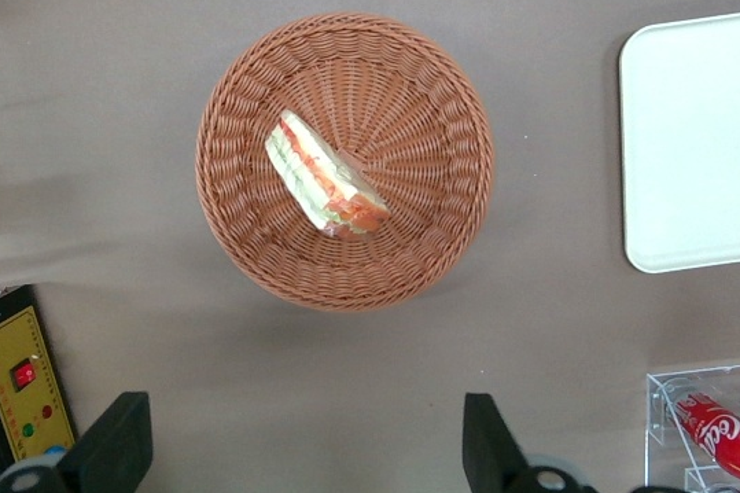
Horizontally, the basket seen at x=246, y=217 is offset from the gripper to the left.
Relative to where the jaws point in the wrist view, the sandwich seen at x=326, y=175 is 50 mm up.
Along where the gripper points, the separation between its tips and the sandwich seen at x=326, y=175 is 319 mm.
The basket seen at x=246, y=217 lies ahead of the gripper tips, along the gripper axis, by 407 mm.
